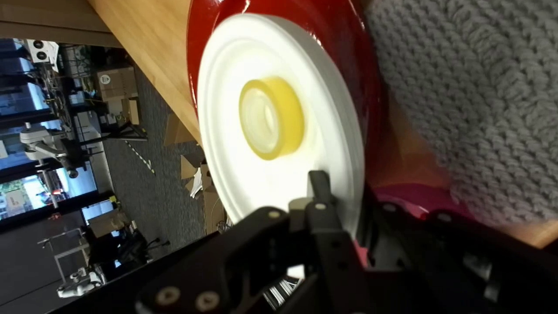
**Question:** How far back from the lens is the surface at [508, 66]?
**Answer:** ~15 centimetres

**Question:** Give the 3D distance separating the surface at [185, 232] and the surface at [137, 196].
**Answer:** ~169 centimetres

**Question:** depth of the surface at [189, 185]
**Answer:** ~286 centimetres

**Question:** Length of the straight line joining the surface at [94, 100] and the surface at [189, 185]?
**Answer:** ~180 centimetres

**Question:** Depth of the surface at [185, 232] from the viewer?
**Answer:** ~373 centimetres

